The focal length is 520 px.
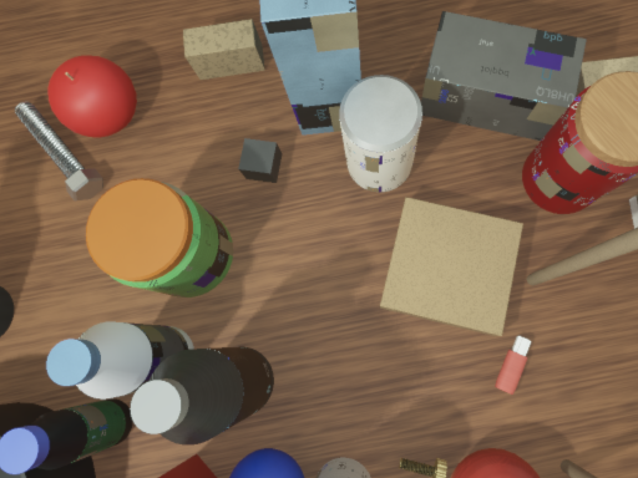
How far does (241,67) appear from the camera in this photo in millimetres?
551

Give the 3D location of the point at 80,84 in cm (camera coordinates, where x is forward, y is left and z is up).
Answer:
(49.8, 22.2, 14.5)

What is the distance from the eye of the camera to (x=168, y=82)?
22.46 inches

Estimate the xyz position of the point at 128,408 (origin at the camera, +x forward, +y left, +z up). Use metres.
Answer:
(0.506, 0.179, -0.160)

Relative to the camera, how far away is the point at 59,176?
1.847 ft

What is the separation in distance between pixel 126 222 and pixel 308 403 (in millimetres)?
231

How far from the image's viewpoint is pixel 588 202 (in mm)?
450

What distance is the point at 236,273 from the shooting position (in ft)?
1.71

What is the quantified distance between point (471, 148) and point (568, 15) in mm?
183

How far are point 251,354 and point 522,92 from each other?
0.33m

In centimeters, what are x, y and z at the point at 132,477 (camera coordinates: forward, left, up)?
(49.6, 17.1, -22.0)

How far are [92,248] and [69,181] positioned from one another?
0.15 meters

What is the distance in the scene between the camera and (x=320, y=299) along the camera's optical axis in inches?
20.00

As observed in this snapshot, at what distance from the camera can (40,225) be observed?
554 mm

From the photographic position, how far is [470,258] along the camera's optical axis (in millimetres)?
469

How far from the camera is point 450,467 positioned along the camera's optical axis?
46.6 centimetres
